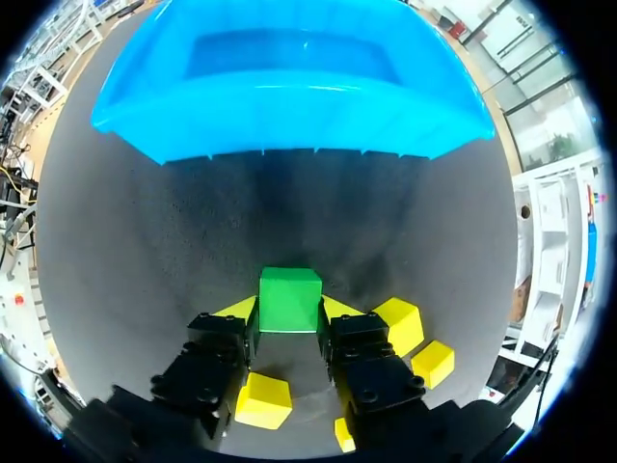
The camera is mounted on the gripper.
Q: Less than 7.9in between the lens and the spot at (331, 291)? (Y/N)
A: Y
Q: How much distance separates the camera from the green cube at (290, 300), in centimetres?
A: 9.2cm
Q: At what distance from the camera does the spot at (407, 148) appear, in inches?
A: 4.9in
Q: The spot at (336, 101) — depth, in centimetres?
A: 7.3cm
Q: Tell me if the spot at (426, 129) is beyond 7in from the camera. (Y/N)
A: N
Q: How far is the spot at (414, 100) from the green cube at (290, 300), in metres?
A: 0.108m
